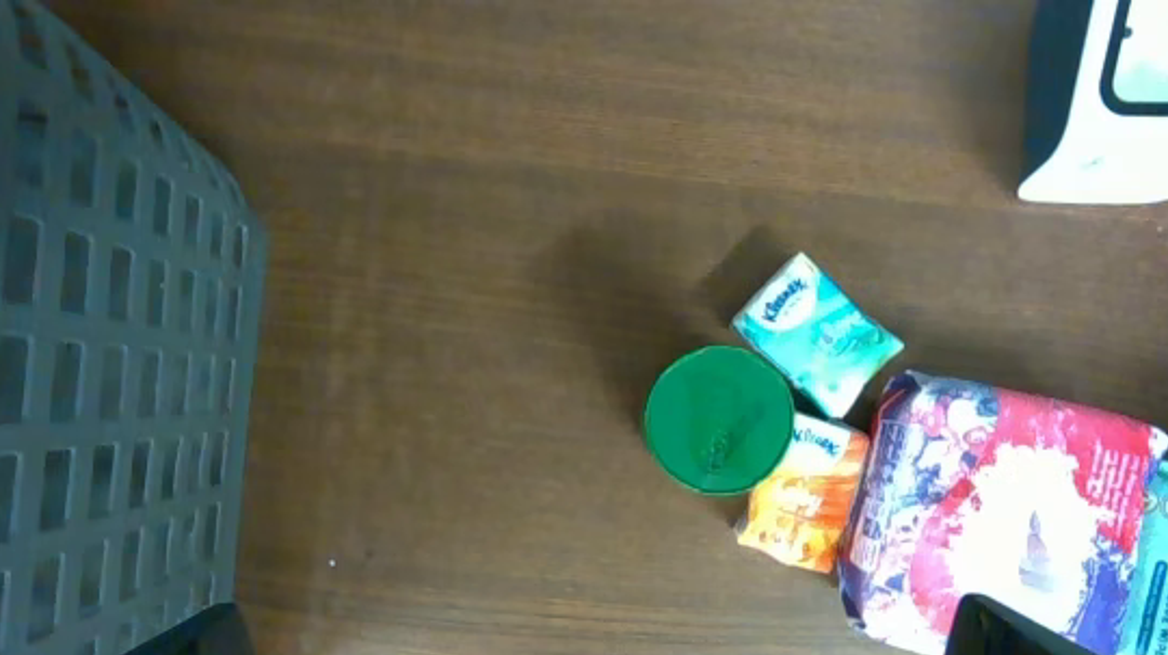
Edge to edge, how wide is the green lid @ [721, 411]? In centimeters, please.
6.4 centimeters
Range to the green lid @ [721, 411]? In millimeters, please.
310 millimeters
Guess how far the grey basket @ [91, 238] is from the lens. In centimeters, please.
24.2 centimeters
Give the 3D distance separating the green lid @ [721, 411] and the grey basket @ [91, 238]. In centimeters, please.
24.7 centimeters
